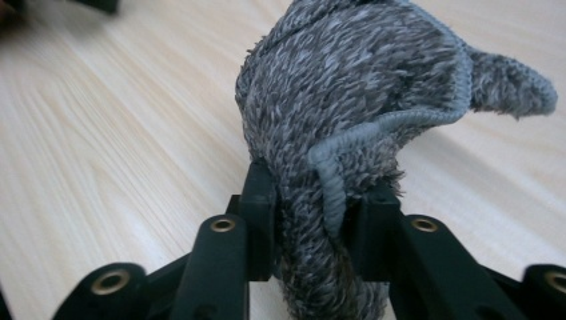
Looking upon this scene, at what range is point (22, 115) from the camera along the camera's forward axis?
0.21 m

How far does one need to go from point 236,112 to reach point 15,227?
0.477ft

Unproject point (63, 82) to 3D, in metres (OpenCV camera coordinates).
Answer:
(-0.170, -0.060, 0.223)

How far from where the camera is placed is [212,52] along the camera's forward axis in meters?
0.23

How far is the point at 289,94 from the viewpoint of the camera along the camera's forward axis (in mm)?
82

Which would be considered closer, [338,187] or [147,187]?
[338,187]

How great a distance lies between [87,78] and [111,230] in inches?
5.20

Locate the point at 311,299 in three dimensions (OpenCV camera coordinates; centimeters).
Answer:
(0.9, 4.1, 8.5)

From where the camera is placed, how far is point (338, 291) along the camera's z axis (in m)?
0.09

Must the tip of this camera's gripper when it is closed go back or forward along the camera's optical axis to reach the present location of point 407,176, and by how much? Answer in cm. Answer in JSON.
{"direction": "forward", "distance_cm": 5.1}

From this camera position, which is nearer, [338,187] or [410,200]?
[338,187]

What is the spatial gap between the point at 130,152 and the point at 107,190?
0.088ft

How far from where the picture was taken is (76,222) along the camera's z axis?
16.5 centimetres

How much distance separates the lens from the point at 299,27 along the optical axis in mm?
86

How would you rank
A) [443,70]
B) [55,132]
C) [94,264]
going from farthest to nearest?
1. [55,132]
2. [94,264]
3. [443,70]

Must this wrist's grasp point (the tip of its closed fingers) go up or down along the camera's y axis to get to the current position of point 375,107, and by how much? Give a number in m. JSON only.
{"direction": "up", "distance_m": 0.020}

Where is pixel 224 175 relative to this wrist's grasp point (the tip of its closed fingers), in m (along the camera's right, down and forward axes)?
(-0.043, 0.003, 0.059)

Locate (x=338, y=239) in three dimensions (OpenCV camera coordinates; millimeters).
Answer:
(16, 23, 82)

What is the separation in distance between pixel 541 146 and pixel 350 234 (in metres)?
0.16

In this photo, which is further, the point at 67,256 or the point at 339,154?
the point at 67,256

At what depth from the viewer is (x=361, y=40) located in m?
0.08

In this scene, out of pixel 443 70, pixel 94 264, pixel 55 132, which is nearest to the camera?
pixel 443 70

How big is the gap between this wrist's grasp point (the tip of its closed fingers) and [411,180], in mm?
81

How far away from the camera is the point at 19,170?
186mm

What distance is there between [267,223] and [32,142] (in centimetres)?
20.8

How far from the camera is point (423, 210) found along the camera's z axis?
15.3 cm

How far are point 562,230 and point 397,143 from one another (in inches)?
5.12
